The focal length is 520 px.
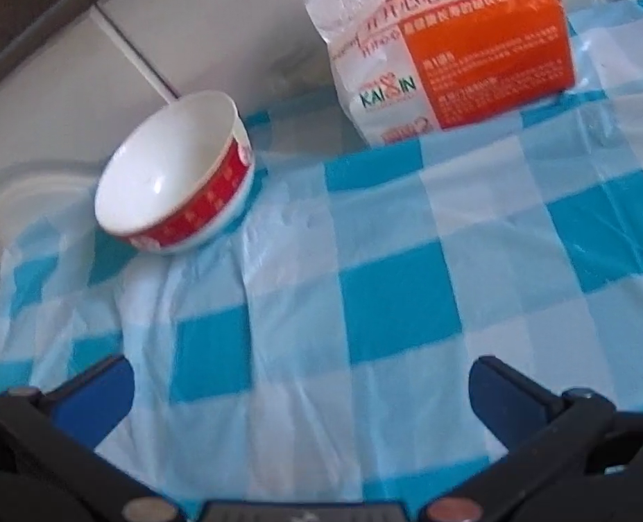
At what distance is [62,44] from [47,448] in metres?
0.32

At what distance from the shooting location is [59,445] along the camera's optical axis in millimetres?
69

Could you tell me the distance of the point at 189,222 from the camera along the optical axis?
0.28 metres

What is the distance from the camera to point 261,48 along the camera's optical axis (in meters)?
0.32

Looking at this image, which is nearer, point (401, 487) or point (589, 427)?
point (589, 427)

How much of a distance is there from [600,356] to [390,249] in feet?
0.37

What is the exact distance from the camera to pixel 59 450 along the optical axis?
68 mm

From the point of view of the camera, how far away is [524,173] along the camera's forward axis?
23.7 centimetres

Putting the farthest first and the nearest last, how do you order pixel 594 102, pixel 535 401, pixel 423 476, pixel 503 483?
pixel 594 102 > pixel 423 476 > pixel 535 401 > pixel 503 483

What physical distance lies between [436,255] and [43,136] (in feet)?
1.02

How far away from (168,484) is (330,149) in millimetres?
209

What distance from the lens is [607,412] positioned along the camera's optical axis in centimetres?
8.1

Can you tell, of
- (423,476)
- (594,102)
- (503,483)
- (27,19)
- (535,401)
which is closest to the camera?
(503,483)

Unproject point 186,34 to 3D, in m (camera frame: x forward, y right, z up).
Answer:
(0.304, -0.086, 0.146)

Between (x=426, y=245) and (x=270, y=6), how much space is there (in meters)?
0.18

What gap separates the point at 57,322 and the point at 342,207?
0.23m

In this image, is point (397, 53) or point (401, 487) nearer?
point (401, 487)

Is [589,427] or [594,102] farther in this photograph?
[594,102]

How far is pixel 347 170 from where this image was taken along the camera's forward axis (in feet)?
0.92

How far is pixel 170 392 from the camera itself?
26.8cm

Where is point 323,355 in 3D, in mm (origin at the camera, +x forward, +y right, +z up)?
(240, 1, -44)

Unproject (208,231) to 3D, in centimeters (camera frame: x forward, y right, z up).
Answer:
(29.1, -6.4, 1.7)

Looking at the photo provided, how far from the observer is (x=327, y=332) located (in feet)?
0.81
